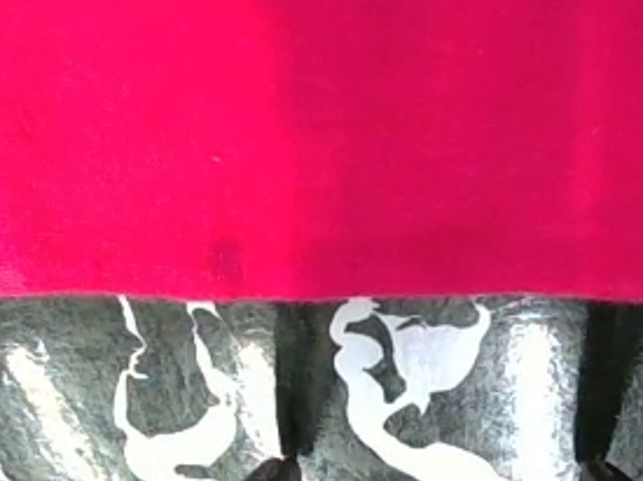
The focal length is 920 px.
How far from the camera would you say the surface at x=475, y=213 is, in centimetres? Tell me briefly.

In this image, the depth of the surface at x=475, y=213 is roughly 11.6 centimetres.

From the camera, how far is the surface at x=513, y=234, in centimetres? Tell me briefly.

The surface at x=513, y=234 sits 11.7 centimetres from the camera.

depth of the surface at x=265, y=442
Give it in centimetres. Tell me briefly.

From the lens, the surface at x=265, y=442 is about 15.0 centimetres away.

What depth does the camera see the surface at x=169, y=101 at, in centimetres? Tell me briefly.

In camera coordinates, the surface at x=169, y=101 has a depth of 11.3 centimetres.

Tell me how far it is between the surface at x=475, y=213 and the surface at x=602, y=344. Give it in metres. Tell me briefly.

The 3D distance between the surface at x=475, y=213 and the surface at x=602, y=344 comes to 0.030 metres.

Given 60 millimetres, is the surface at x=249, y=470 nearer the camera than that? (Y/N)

N

